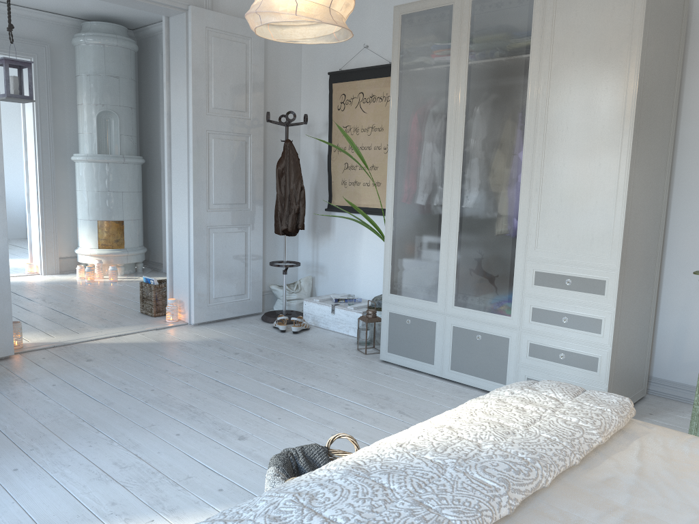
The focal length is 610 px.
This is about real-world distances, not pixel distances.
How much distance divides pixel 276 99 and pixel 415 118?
1.72 metres

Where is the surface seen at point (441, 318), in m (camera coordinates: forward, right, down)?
(3.55, 0.54, 0.27)

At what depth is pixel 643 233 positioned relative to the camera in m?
3.02

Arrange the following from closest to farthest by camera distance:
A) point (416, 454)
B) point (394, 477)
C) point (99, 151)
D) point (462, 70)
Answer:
point (394, 477) → point (416, 454) → point (462, 70) → point (99, 151)

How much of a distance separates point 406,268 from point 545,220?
3.33 m

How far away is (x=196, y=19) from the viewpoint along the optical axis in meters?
4.35

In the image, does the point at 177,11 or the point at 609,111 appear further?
the point at 177,11

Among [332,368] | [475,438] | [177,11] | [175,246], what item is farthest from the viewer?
[175,246]

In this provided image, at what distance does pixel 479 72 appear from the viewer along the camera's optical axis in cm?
617

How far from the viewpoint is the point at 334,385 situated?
3.42m

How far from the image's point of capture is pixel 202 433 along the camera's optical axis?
2740 millimetres

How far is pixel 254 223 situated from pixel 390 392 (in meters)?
2.19

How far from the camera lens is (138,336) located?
433cm

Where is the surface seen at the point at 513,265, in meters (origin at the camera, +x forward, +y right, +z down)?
(5.94, 1.61, -0.07)

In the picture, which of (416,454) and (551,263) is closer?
(416,454)

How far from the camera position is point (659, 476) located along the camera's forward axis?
4.21ft

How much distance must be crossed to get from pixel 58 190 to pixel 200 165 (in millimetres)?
3138

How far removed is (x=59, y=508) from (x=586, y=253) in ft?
8.13

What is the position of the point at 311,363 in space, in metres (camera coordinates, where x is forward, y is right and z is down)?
(3.83, -0.24, 0.57)

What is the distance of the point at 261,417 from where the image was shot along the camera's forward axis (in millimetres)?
2942

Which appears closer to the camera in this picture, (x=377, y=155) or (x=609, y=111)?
(x=609, y=111)

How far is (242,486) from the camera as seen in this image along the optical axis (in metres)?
2.28

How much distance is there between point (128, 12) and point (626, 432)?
21.2 ft
